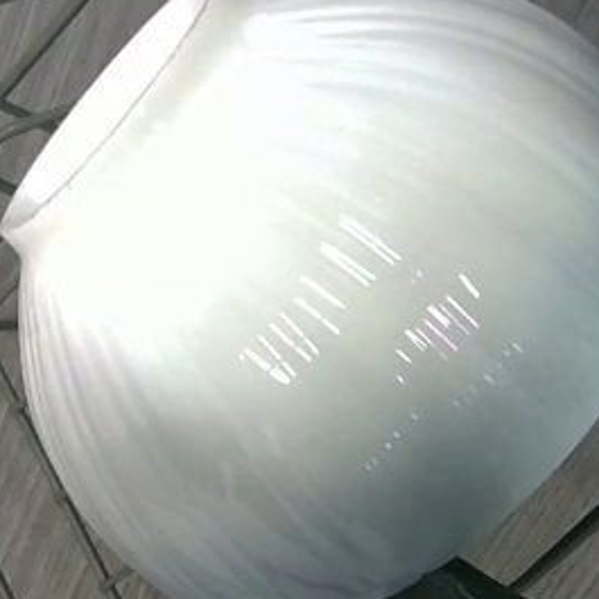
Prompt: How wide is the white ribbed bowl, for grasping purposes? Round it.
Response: around 3 in

